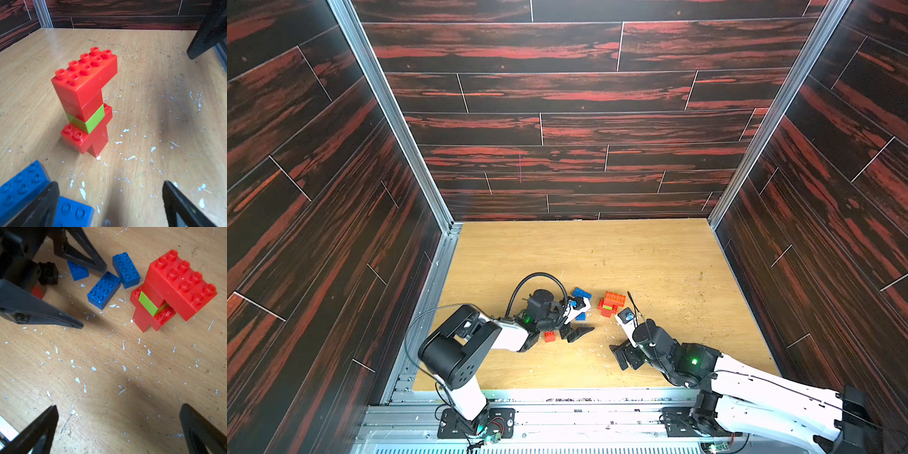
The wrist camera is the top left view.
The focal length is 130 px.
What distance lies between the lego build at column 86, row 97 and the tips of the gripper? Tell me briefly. Something like 0.070 meters.
